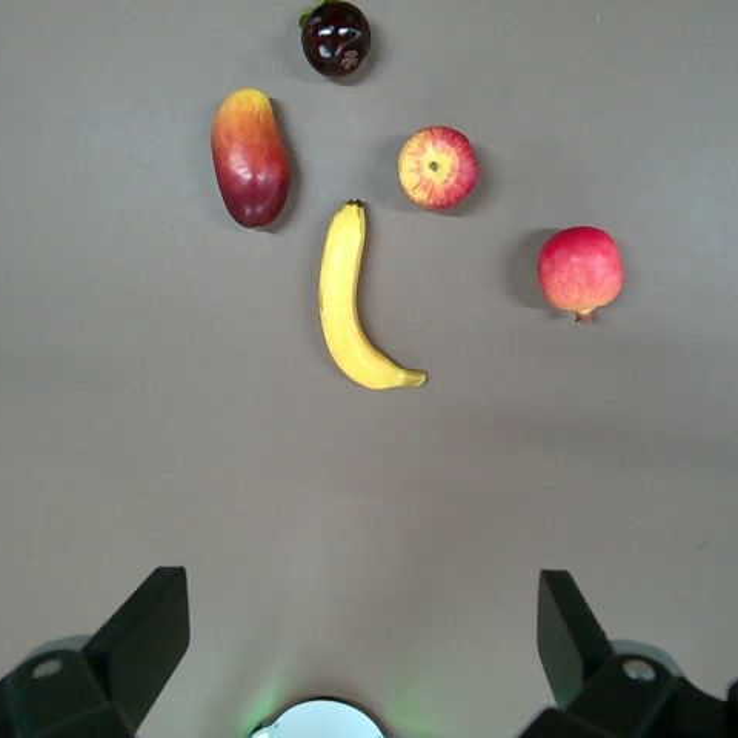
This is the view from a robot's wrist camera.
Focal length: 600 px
<question>Are both of these false from the camera's view: 'the apple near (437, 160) is right of the gripper' and 'the gripper is left of the apple'?
a. no b. yes</question>
<answer>a</answer>
<question>Shifting the gripper to the camera's right: is that moving closer to the apple?
a. yes b. no</question>
<answer>a</answer>
<question>If the image were displayed upside down on a monitor, which of the banana or the apple would a viewer see further down the screen?
a. the apple b. the banana</question>
<answer>a</answer>
